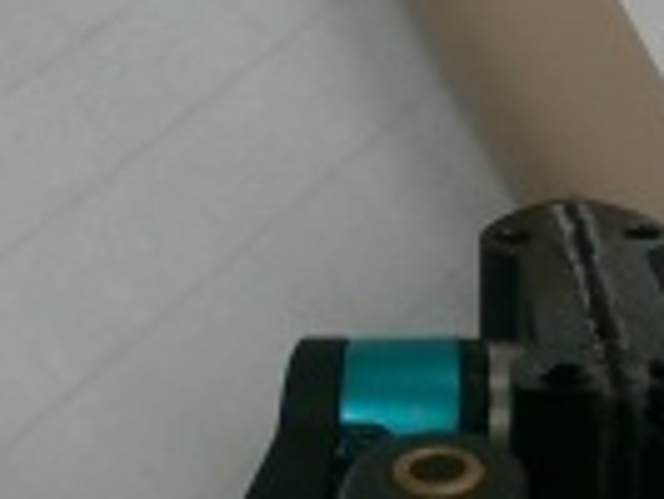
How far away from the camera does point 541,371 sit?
0.07 metres

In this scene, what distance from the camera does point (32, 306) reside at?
0.12 m

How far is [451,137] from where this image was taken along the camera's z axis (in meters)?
0.13

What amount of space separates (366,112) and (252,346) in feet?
0.11

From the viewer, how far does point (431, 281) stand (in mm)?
119

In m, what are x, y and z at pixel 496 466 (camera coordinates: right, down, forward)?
(0.010, 0.013, 0.066)

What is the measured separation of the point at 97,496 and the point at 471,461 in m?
0.06

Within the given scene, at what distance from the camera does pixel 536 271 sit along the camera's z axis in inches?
3.34

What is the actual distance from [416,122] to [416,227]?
0.049 ft

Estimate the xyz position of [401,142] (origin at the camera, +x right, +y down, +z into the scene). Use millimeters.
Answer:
(9, -13, 130)

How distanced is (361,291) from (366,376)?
0.04m

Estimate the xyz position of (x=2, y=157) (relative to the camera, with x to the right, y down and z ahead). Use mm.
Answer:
(-39, -11, 135)

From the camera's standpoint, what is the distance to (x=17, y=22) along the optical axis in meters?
0.15

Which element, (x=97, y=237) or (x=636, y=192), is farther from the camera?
(x=97, y=237)

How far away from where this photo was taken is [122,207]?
12.9 centimetres

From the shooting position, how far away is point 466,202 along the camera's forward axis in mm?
124

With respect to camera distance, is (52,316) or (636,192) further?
(52,316)

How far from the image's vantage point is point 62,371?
119 mm
